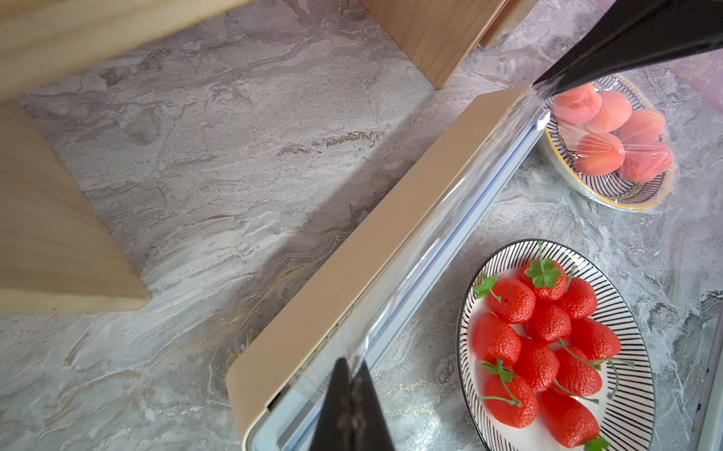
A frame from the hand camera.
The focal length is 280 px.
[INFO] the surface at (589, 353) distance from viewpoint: 11 in
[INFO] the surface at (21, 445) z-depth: 7 in
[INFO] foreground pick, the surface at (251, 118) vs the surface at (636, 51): The surface at (636, 51)
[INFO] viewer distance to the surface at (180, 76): 11 in
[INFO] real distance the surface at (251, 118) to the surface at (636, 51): 11 in
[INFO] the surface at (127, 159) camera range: 10 in
